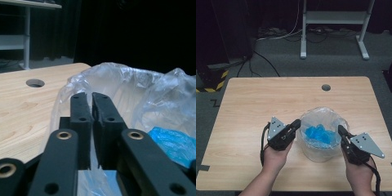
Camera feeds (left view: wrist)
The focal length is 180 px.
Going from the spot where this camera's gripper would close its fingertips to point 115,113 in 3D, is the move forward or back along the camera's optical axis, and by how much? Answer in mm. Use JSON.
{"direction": "back", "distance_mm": 28}

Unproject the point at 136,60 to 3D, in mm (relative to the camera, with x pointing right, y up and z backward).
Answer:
(297, 293, -1456)

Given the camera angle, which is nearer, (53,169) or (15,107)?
(53,169)

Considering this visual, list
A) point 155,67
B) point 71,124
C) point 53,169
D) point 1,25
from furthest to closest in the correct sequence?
point 1,25 → point 155,67 → point 71,124 → point 53,169

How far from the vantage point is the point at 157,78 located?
22.1 cm

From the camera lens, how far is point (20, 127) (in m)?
0.31

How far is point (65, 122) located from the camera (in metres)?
0.09

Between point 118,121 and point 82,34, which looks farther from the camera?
point 82,34

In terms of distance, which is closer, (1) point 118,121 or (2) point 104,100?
(1) point 118,121

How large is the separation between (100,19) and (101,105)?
148.7 centimetres

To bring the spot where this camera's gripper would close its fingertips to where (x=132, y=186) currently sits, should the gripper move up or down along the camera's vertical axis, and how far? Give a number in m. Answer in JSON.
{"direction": "down", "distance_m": 0.026}

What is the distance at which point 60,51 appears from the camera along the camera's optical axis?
2.41 meters

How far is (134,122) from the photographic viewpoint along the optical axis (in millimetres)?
220

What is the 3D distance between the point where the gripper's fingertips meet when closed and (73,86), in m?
0.04

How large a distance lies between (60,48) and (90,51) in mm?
953

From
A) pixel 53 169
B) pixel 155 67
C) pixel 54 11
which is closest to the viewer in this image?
pixel 53 169

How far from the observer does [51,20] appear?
208.4 centimetres

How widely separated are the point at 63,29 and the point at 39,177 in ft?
8.00

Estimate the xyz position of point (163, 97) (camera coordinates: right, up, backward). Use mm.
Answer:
(74, 1, -218)

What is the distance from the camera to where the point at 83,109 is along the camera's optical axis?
3.56 inches

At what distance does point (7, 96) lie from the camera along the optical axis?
37.4 cm

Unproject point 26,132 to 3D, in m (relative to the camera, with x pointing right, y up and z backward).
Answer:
(-0.127, -0.062, -0.300)

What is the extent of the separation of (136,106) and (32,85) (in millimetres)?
312

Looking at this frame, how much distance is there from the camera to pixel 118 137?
7.8 cm

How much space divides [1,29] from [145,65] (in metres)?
1.45

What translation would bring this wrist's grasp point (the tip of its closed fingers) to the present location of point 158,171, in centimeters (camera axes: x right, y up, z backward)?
(2.5, -1.4, 5.9)

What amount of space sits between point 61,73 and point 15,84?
6.24 inches
